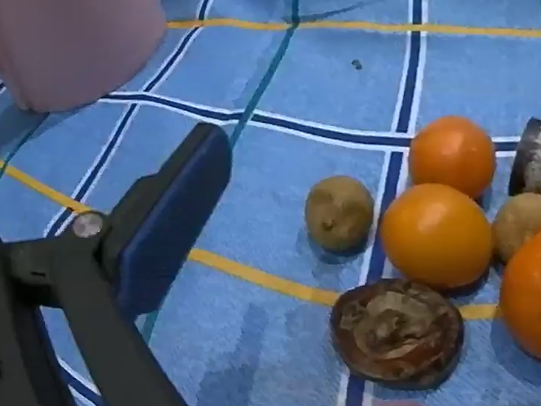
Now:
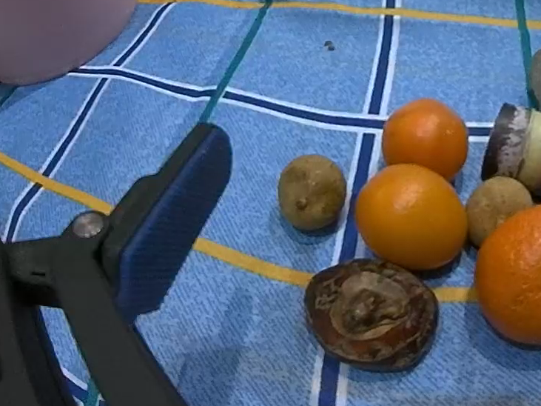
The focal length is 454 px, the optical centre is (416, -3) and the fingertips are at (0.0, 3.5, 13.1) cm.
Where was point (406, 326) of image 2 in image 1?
[430, 345]
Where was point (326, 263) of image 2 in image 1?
[353, 283]
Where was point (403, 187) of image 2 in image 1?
[427, 206]
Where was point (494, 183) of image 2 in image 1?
[521, 199]
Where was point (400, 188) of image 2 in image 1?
[423, 207]
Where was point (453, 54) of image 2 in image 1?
[481, 68]
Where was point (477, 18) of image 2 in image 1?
[505, 30]
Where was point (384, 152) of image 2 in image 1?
[411, 170]
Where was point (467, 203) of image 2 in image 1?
[494, 220]
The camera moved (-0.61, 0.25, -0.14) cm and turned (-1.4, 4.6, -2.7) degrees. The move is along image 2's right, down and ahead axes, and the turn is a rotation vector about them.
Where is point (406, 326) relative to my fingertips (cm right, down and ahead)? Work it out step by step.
Match in image 1: (430, 345)
Lens distortion: noticeable, but triangulation still works here
With the camera's turn undone = (430, 345) rotated by (1.4, -4.6, 2.7) degrees = (378, 328)
Shift in x = 378 - 406 = -28 px
Pixels from centre = 378 - 416 = -38 px
Depth = (focal length * move right - pixels from centre * move ahead) / shift = (454 * (-0.61) - (-38) * (-0.14)) / (-28) = (-276.94 - 5.32) / (-28) = -282.26 / (-28) = 10.1 cm
Right of the camera: about -0.3 cm
Down from the camera: about 9.0 cm
Offset = (right, down, depth) - fingertips = (-0.3, 9.0, 10.1) - (0.0, 3.5, 13.1) = (-0.3, 5.5, -3.0) cm
Between the fingers? no
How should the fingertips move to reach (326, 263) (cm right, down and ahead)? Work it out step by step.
Match in image 1: (353, 283)
Lens distortion: too large to triangulate
Depth by eye: about 14.3 cm
Right of the camera: about -3.3 cm
Down from the camera: about 9.7 cm
Offset = (right, down, depth) - fingertips = (-3.3, 9.7, 14.3) - (0.0, 3.5, 13.1) = (-3.3, 6.2, 1.2) cm
Between the fingers? no
